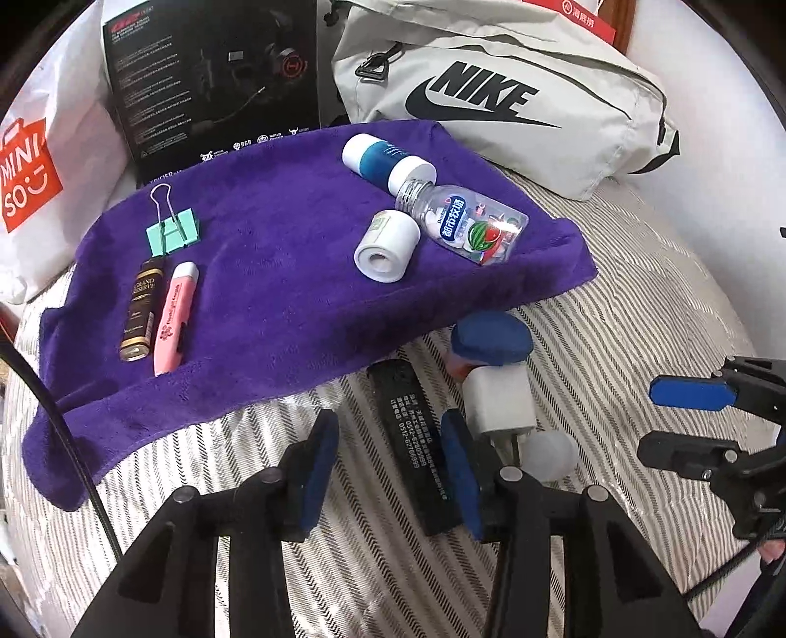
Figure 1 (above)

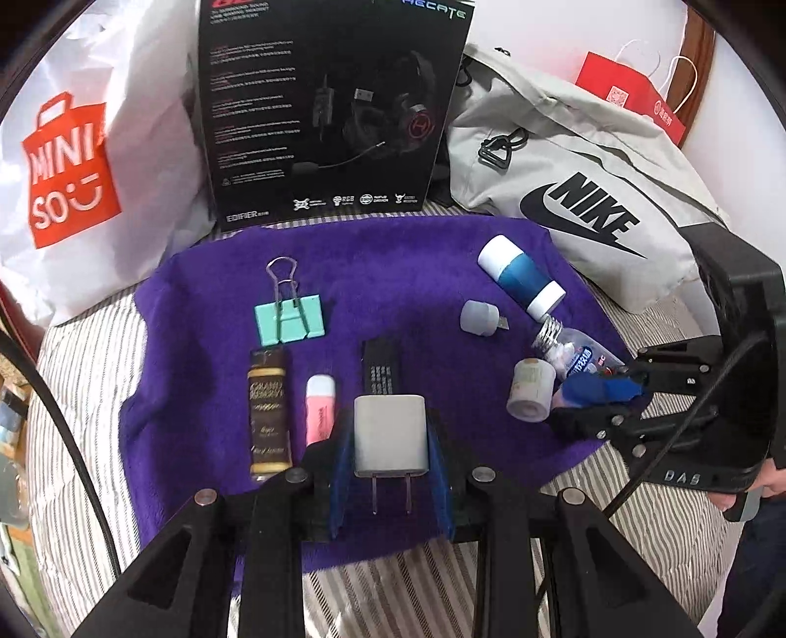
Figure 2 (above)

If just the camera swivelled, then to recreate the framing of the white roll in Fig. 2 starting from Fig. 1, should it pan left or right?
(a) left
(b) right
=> a
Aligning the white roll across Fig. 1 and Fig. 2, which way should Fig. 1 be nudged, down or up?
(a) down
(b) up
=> a
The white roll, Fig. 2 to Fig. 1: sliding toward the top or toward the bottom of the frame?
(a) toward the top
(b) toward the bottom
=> a
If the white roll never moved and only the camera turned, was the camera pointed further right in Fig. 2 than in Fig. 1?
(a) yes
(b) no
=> b
